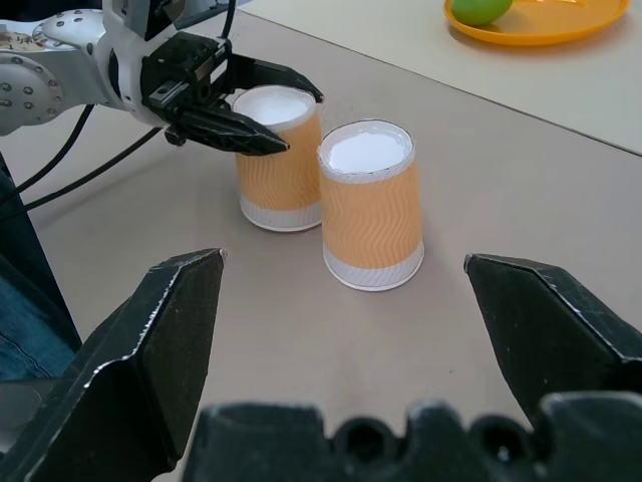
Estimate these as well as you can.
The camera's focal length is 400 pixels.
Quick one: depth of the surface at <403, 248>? approximately 9.3 inches
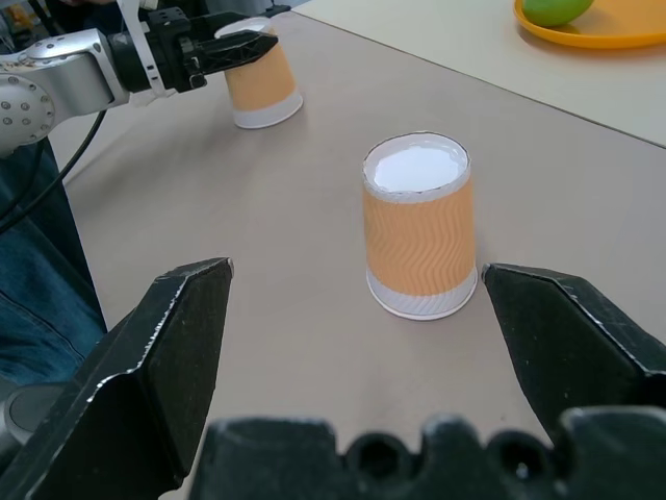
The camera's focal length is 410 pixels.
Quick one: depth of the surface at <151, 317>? approximately 2.6 inches
